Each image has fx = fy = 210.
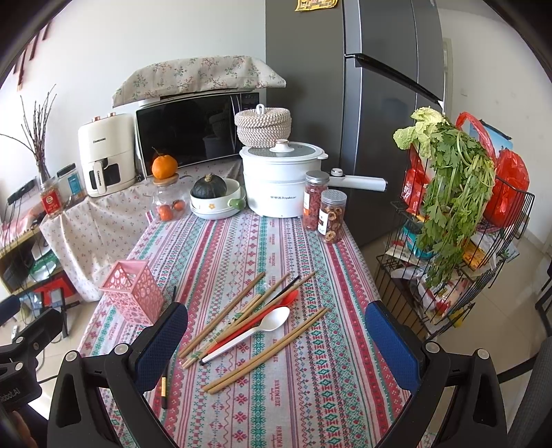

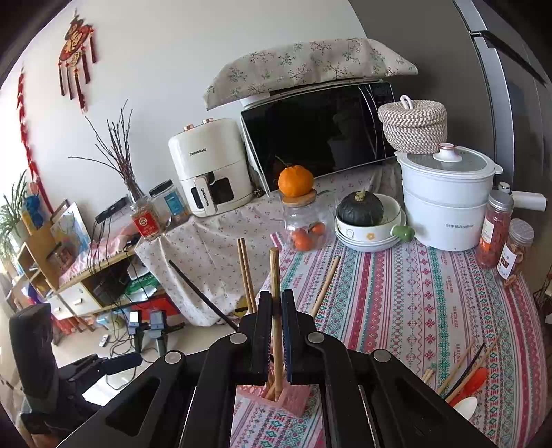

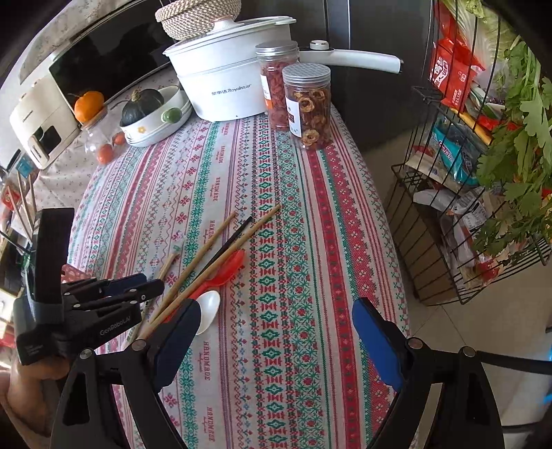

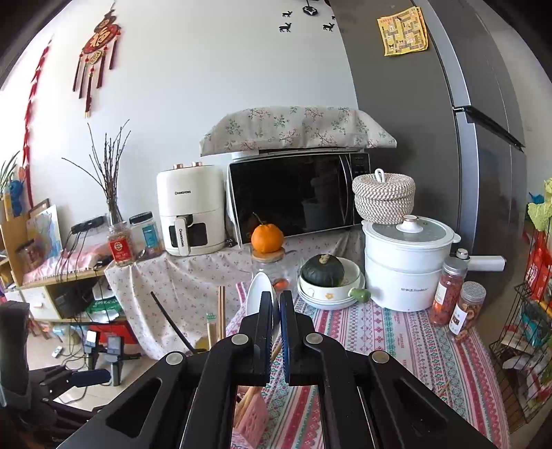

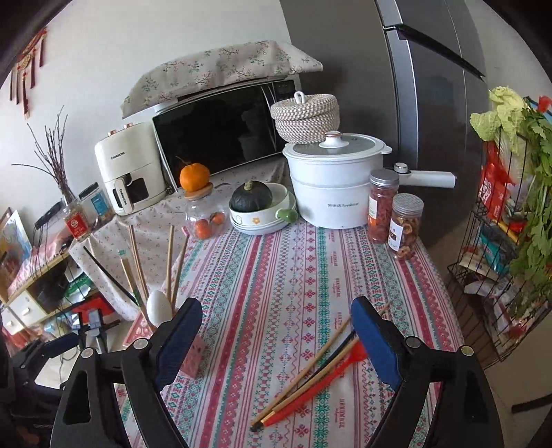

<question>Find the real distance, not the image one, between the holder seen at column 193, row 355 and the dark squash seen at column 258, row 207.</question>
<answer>33.7 cm</answer>
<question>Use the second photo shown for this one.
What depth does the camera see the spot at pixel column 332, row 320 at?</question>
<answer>33.3 cm</answer>
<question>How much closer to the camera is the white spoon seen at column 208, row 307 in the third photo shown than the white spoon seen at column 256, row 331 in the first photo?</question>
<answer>11.6 cm</answer>
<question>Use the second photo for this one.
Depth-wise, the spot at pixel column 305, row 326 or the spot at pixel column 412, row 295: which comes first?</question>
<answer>the spot at pixel column 305, row 326</answer>
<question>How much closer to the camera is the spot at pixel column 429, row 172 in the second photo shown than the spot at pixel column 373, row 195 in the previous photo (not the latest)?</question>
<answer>14.7 cm</answer>
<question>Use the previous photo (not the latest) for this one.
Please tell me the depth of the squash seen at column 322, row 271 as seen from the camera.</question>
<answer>47.0 cm</answer>
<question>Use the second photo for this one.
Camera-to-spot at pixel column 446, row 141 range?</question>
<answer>31.3 cm</answer>
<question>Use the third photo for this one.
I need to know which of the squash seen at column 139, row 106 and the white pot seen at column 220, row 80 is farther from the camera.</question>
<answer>the squash</answer>
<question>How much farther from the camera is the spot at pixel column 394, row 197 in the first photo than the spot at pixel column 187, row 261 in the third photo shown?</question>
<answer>65.6 cm</answer>
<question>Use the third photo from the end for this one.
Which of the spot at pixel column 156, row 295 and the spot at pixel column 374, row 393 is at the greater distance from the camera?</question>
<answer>the spot at pixel column 156, row 295</answer>
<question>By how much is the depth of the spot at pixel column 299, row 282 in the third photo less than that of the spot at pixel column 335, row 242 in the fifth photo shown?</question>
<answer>24.0 cm</answer>
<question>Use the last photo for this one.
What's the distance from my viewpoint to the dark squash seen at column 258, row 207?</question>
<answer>47.9 cm</answer>
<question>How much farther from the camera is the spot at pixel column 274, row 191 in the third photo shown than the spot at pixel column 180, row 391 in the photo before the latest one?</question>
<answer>20.5 cm</answer>
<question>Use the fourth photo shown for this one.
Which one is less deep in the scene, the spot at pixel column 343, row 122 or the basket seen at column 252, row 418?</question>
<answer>the basket seen at column 252, row 418</answer>
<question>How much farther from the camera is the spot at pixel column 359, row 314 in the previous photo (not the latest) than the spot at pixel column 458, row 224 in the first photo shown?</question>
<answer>21.4 cm</answer>
